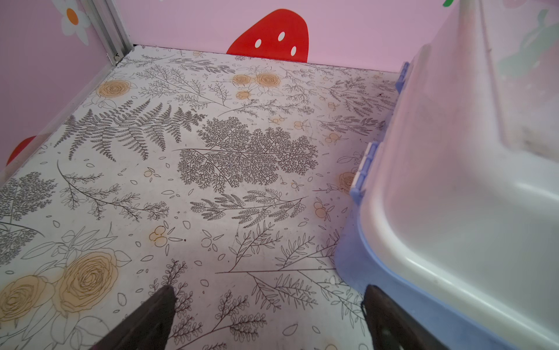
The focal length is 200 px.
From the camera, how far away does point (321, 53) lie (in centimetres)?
37.5

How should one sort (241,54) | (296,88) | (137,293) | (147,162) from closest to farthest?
(137,293)
(147,162)
(296,88)
(241,54)

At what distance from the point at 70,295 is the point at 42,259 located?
40 millimetres

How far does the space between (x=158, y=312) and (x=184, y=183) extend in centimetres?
13.2

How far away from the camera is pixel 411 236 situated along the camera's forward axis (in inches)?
3.51

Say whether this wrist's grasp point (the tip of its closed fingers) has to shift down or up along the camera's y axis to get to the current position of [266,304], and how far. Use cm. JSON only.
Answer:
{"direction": "down", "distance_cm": 3.2}

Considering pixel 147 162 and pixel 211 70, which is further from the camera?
pixel 211 70

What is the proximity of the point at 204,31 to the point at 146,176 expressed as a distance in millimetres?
300

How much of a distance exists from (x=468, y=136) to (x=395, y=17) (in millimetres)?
385

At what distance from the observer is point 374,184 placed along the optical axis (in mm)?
112

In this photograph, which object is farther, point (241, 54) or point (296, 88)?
point (241, 54)

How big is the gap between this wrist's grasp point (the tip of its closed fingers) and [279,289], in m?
0.062

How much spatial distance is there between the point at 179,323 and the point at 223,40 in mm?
413

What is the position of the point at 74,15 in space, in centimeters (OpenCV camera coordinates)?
(-30.2, -24.2, 30.1)

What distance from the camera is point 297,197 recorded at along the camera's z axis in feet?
0.641

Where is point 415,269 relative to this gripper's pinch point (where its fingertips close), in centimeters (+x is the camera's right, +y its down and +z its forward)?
(6.7, -1.4, -0.5)

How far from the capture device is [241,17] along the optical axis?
1.116ft

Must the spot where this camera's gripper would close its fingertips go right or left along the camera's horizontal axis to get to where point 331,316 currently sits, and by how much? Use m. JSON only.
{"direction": "right", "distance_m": 0.044}

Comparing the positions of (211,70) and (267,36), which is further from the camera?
(267,36)

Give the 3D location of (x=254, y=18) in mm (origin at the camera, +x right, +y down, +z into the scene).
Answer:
(-31, -268, 340)

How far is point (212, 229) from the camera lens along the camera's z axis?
172 mm

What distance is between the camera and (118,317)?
0.438 feet

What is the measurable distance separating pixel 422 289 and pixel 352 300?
0.224ft

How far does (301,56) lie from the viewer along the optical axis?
0.382 m

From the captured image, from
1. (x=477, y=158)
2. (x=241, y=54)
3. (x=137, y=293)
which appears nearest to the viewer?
(x=477, y=158)

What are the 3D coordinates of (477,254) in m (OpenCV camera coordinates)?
(0.079, 0.025, 0.075)

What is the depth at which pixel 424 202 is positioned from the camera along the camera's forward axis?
0.082 meters
